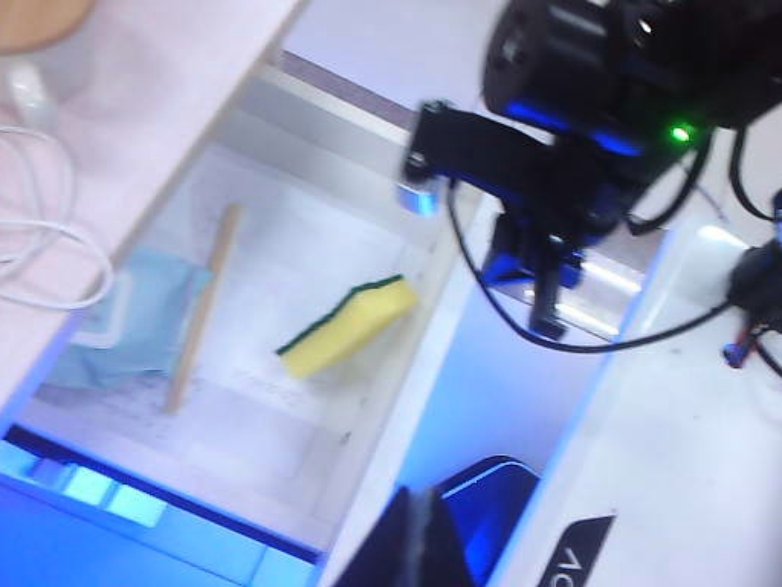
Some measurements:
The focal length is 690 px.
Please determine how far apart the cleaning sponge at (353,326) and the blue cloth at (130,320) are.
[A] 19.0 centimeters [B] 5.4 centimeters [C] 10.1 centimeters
A
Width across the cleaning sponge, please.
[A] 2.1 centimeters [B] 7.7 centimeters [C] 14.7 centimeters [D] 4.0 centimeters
D
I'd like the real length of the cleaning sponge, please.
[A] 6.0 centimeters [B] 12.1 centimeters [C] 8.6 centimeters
B
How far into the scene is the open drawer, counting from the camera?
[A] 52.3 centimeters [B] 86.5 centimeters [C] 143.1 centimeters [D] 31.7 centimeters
A
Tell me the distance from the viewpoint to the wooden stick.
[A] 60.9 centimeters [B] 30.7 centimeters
A
